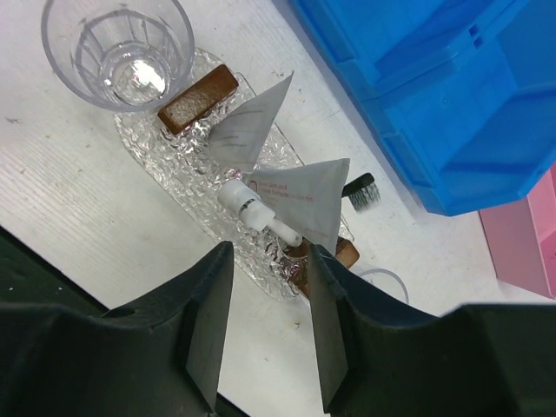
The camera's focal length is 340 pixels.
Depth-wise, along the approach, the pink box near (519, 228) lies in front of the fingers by 160 mm.
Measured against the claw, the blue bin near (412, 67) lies right.
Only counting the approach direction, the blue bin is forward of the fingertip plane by 189 mm.
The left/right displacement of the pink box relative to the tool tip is 294 mm right.
